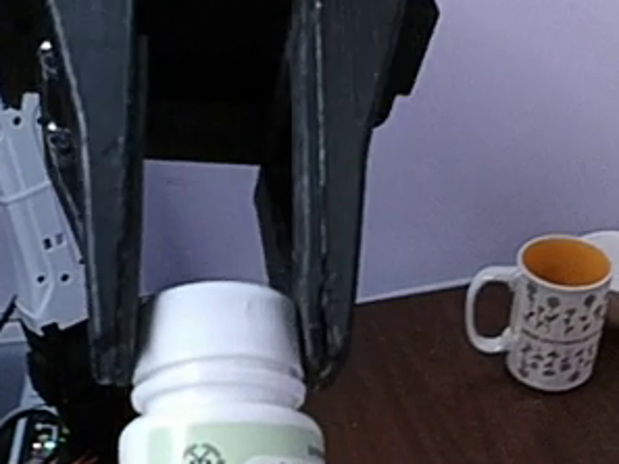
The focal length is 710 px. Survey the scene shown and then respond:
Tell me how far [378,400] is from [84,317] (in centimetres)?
27.9

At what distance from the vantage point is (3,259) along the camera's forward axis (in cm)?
73.3

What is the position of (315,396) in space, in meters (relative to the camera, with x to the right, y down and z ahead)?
(0.007, 0.151, 0.642)

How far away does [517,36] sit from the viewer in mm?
725

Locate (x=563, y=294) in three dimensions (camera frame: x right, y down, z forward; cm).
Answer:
(21.2, 5.3, 56.3)

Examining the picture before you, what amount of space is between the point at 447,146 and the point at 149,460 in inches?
28.20

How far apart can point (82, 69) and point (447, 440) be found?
0.543 m

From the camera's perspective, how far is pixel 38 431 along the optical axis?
0.603 metres

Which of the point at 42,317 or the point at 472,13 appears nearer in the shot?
the point at 42,317

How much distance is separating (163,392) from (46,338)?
44.2cm

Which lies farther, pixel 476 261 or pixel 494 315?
pixel 476 261

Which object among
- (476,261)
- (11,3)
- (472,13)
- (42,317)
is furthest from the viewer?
(476,261)

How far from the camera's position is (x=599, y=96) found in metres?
0.779

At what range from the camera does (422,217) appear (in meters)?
0.806

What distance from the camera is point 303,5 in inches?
4.81

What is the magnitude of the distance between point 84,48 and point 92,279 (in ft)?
0.122

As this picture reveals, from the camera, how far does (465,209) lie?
812 mm

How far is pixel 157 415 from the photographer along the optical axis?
0.089 m

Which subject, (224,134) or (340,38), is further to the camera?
(224,134)

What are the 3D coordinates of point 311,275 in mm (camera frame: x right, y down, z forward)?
(0, 7, 106)

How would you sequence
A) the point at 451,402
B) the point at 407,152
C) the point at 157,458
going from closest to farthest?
the point at 157,458, the point at 451,402, the point at 407,152

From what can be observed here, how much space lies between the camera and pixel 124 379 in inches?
3.84

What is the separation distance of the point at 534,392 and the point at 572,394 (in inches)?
1.43
